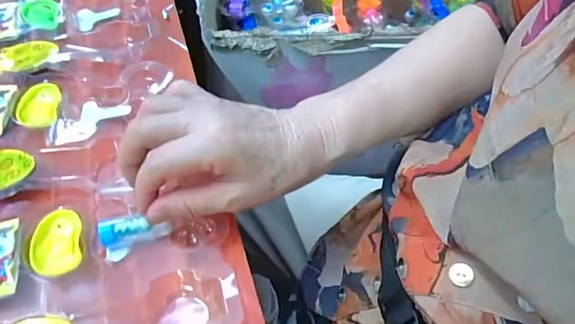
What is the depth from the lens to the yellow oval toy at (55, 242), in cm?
29.1
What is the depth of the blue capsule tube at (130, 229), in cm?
29.6
